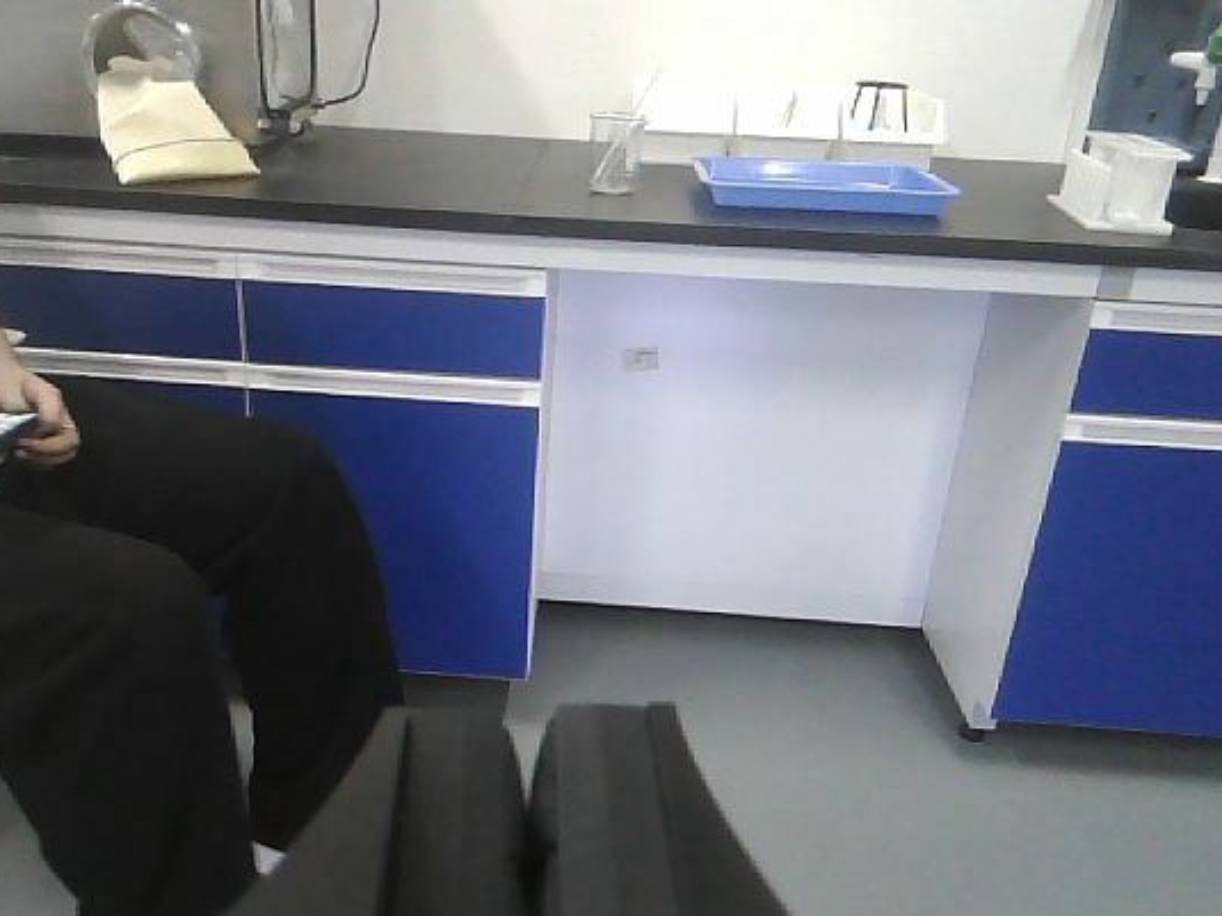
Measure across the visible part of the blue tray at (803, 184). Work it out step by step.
Real size ≈ 31.7 cm
Endpoints: (701, 180), (959, 191)
Size in the image = sqrt((959 - 701)^2 + (191 - 180)^2) = 258 px
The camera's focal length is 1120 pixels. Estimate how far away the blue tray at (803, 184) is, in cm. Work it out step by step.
Distance = focal length * real size / size in the image = 1120 * 31.7 / 258 = 137.6 cm
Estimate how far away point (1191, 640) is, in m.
1.48
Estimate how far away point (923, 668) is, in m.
1.82
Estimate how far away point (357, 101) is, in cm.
199.3
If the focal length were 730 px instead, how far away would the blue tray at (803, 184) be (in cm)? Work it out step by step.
Distance = focal length * real size / size in the image = 730 * 31.7 / 258 = 89.7 cm
